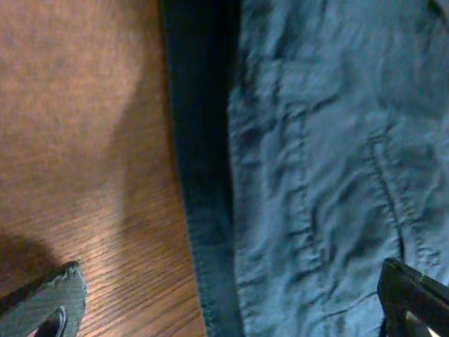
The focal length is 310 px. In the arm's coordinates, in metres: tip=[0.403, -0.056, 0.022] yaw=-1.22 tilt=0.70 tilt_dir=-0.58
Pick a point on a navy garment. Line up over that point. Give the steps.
Navy garment: pixel (348, 98)
Going straight down, the gripper lands at: (183, 247)
Error right in the picture ≈ 0.084 m
Error up in the picture ≈ 0.067 m
Picture right, in the arm's axes = (cos(yaw), sin(yaw)) = (cos(-1.22), sin(-1.22)) = (0.344, -0.939)
Picture up, in the arm's axes = (-sin(yaw), cos(yaw)) = (0.939, 0.344)
Move = error right × picture right + error up × picture up = 0.084 × (0.344, -0.939) + 0.067 × (0.939, 0.344) = (0.092, -0.056) m
New position = tip + move = (0.403, -0.056) + (0.092, -0.056) = (0.495, -0.112) m
Distance to move = √(0.092² + (-0.056)²) = 0.108 m
Lined up already (within 0.02 m)? 0.108 ≥ 0.02, so no
